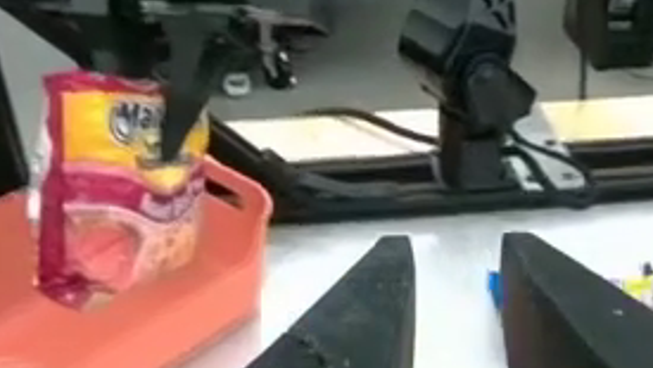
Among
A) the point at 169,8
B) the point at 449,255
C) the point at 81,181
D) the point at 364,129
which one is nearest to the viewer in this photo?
the point at 81,181

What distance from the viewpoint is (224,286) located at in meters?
0.479

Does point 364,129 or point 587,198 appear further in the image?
point 364,129

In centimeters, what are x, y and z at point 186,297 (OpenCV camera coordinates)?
(-8.1, 6.6, 46.2)

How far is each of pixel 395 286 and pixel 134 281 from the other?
33.5 cm

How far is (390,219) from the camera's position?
23.77 inches

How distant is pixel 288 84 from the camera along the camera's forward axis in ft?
9.159

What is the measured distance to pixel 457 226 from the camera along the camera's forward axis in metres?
0.589

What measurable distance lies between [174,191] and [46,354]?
0.170 metres

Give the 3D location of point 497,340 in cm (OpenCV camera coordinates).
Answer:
(10.8, 9.8, 48.4)

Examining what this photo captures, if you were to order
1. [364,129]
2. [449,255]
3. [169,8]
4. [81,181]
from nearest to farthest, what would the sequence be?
[81,181], [169,8], [449,255], [364,129]

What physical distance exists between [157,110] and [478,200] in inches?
11.56

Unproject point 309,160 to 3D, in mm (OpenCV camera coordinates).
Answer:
(-13, -21, 663)

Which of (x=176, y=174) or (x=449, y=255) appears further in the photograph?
(x=449, y=255)

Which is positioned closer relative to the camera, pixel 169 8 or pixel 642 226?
pixel 169 8

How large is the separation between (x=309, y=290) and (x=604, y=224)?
0.229 meters

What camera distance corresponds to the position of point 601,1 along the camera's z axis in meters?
2.701

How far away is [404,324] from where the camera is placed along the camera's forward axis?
0.263 feet

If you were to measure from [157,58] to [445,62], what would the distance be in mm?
204

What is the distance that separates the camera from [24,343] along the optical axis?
0.510 m

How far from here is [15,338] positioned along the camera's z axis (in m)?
0.512

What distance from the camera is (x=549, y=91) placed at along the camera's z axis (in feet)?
8.600

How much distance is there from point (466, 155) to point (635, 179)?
0.143 meters
